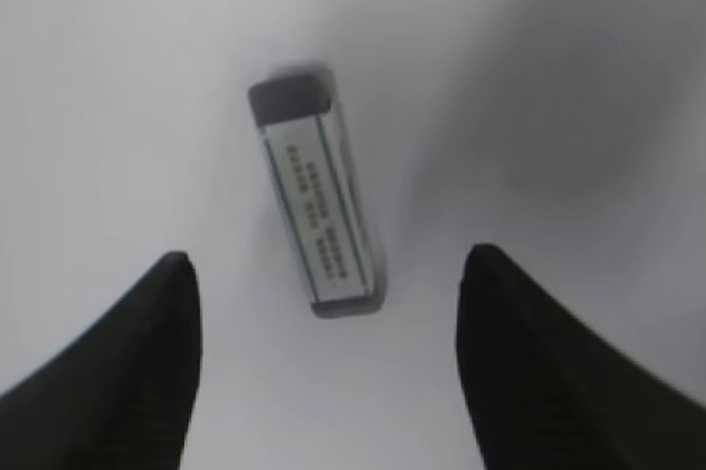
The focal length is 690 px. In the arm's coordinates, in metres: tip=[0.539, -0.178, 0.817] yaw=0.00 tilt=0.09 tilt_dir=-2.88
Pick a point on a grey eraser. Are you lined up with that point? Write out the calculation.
Grey eraser: pixel (314, 198)
Spot straight below the gripper: (339, 216)
Gap right in the image ≈ -0.006 m
Gap up in the image ≈ 0.004 m
Image right, in the arm's axes = (cos(yaw), sin(yaw)) = (cos(0.00), sin(0.00)) = (1.000, 0.000)
Image up, in the arm's axes = (-sin(yaw), cos(yaw)) = (0.000, 1.000)
Move = gap right × image right + gap up × image up = -0.006 × (1.000, 0.000) + 0.004 × (0.000, 1.000) = (-0.006, 0.004) m
Goal = tip + move = (0.539, -0.178) + (-0.006, 0.004) = (0.533, -0.174) m
Distance to move = √((-0.006)² + 0.004²) = 0.007 m
Lined up (within 0.02 m)? 0.007 < 0.02, so yes
